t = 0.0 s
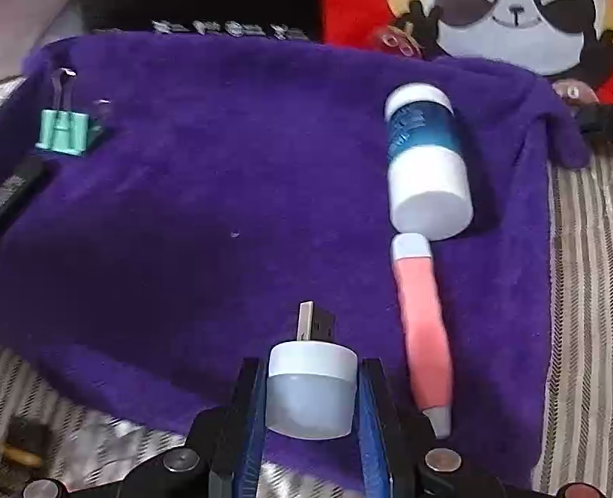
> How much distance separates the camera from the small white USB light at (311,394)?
10.7 centimeters
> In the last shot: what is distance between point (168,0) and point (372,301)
26.4 centimeters
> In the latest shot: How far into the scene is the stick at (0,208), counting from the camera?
22.8 centimeters
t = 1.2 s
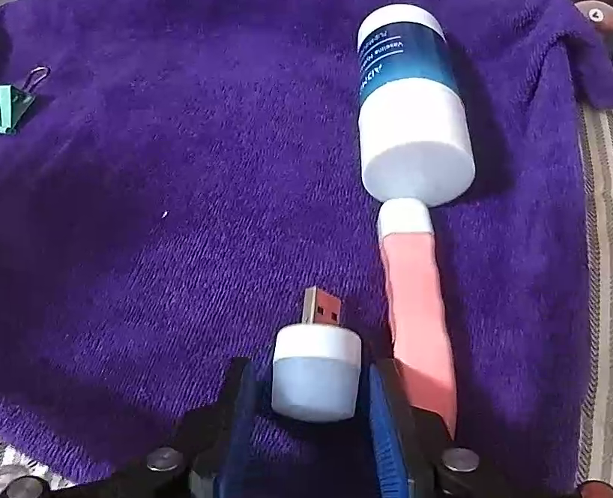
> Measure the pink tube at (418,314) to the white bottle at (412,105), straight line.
6.2 centimeters
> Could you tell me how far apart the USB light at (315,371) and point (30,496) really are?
7.1 centimeters
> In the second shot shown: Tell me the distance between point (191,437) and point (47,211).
13.8 centimeters
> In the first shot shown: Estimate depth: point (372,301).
19.3 centimeters
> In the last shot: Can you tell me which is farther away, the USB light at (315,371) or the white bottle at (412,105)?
the white bottle
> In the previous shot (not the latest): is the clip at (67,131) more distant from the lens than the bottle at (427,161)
yes
